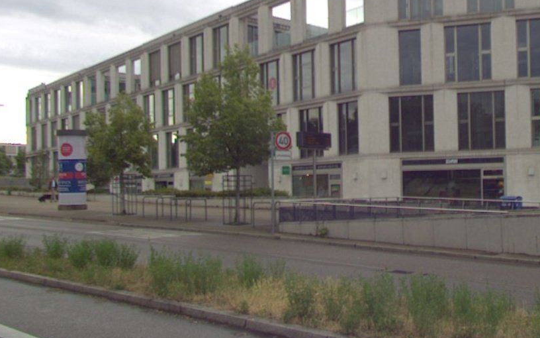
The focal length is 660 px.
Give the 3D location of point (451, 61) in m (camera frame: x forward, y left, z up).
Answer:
(46.54, -13.19, 7.59)

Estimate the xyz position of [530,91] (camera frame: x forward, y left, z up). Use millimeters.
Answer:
(36566, -14990, 4340)

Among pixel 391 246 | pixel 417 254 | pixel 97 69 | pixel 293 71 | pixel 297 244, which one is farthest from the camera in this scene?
pixel 97 69

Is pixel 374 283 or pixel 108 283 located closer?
pixel 108 283

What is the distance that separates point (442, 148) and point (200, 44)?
27386mm

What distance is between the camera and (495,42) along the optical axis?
122 feet

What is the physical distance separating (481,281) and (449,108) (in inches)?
1094

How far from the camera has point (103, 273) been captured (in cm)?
956

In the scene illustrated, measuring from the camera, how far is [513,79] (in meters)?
36.8

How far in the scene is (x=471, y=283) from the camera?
11.3 metres

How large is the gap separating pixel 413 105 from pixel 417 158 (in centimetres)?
364

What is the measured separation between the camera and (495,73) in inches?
1465

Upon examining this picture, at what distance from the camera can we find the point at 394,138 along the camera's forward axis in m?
41.9

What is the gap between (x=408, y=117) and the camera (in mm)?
39643

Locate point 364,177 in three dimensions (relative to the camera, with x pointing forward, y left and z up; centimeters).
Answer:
(4040, -595, -51)

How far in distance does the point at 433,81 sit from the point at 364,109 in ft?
15.1

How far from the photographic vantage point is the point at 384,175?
39641 millimetres

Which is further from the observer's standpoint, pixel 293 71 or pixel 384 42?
pixel 293 71

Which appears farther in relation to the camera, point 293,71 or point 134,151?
point 293,71

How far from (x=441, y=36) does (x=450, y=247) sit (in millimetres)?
24823

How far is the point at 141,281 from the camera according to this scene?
961cm

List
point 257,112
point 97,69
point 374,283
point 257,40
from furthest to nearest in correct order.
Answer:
1. point 97,69
2. point 257,40
3. point 257,112
4. point 374,283

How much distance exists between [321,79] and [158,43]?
26.0 metres
